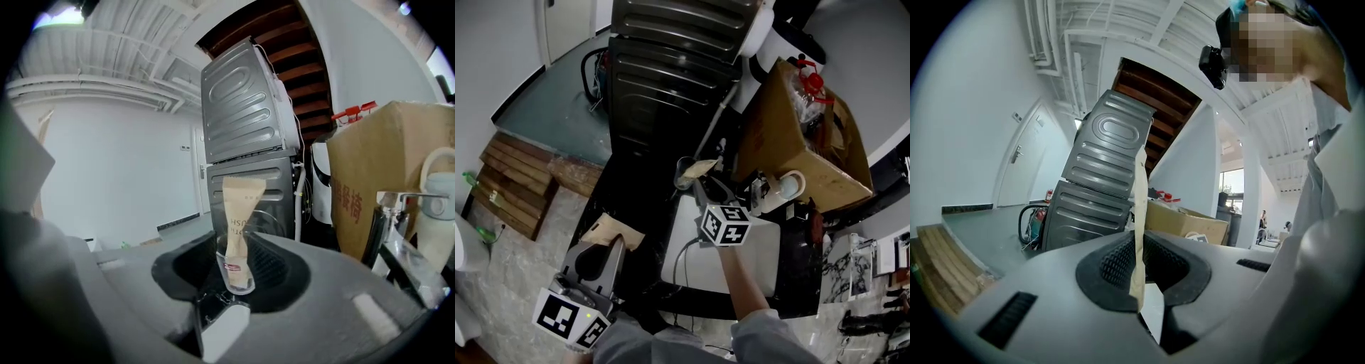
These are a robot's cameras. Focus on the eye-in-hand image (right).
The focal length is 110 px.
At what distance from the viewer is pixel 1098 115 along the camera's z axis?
0.707m

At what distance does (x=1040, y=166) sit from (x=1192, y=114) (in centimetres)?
335.0

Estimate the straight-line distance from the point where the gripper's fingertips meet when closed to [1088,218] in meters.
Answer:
0.639

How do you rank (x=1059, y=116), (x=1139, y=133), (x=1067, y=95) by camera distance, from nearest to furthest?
1. (x=1139, y=133)
2. (x=1067, y=95)
3. (x=1059, y=116)

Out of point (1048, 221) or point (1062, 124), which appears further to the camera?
point (1062, 124)

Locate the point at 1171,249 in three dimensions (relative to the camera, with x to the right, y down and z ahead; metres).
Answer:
(0.024, 0.050, 0.068)

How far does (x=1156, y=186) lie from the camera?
2218mm

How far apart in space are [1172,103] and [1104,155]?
4.848 feet

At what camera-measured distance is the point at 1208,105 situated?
1310 mm

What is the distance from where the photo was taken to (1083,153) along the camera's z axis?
2.139ft

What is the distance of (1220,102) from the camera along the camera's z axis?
1.095 metres

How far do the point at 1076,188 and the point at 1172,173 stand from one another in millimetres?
1524

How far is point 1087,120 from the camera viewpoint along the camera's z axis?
0.681 metres

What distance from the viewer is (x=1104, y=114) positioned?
723mm

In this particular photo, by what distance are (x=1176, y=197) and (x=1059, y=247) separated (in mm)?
1443

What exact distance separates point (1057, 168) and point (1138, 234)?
3886mm

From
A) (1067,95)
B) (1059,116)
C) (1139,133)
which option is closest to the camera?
(1139,133)

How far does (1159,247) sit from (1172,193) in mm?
1630

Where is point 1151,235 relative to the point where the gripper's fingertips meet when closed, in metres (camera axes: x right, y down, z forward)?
(0.004, -0.001, -0.016)

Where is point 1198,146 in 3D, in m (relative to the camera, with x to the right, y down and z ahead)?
(0.835, -0.472, 1.368)

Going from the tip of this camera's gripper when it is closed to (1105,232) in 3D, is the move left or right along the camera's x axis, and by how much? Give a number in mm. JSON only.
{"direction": "left", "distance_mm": 230}

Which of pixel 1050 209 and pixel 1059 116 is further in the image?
pixel 1059 116

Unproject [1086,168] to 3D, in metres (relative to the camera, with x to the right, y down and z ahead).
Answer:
(-0.339, -0.074, 0.653)

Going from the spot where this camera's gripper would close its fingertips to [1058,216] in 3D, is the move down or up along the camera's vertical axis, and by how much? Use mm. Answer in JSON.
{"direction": "down", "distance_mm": 179}

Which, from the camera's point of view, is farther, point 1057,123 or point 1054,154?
point 1054,154

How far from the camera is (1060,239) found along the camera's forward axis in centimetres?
54.2

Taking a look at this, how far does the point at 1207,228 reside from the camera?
1.925 ft
